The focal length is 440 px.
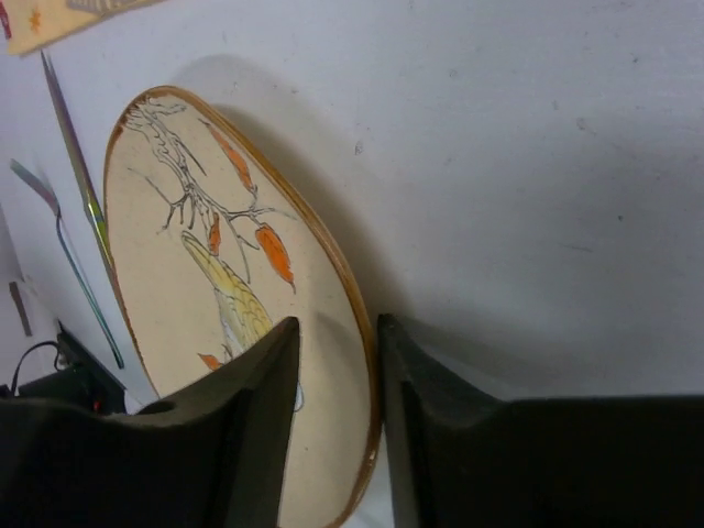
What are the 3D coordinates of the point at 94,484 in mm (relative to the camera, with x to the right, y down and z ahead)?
(-22, 18, 37)

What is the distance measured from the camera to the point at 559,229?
104mm

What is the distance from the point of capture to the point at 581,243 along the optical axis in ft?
0.34

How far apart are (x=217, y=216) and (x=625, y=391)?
0.16 meters

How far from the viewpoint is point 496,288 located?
0.12 metres

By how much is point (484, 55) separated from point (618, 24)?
0.03 m

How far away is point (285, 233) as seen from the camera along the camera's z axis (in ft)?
0.52

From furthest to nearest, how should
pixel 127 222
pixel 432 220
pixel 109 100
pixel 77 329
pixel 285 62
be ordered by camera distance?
pixel 77 329, pixel 109 100, pixel 127 222, pixel 285 62, pixel 432 220

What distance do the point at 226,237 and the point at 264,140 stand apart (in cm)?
4.7

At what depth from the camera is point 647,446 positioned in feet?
0.10

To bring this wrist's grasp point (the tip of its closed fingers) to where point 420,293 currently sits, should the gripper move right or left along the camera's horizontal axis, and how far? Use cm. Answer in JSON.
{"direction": "right", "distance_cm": 2.6}

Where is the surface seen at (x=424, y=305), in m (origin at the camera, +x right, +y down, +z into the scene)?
(0.022, 0.012, 0.139)

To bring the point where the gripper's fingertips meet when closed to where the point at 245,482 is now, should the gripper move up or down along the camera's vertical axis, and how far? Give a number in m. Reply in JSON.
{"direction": "down", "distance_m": 0.018}

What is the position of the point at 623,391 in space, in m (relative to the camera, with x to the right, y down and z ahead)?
(0.066, 0.030, 0.105)

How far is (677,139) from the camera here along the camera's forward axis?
8.4 cm

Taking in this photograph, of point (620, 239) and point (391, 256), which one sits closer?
point (620, 239)

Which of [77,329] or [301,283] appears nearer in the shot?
[301,283]

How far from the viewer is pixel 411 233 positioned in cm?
13.4

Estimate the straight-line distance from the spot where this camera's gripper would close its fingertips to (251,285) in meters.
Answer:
0.06

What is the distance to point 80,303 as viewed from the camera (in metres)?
0.43

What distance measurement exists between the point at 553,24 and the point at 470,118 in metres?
0.03

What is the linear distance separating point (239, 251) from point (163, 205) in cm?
6.1

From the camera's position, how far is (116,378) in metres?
0.42

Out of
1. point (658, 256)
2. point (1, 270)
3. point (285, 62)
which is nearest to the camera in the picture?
point (658, 256)

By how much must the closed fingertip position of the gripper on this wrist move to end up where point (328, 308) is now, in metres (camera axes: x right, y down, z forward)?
(-0.004, -0.005, 0.006)

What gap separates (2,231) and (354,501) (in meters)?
0.69
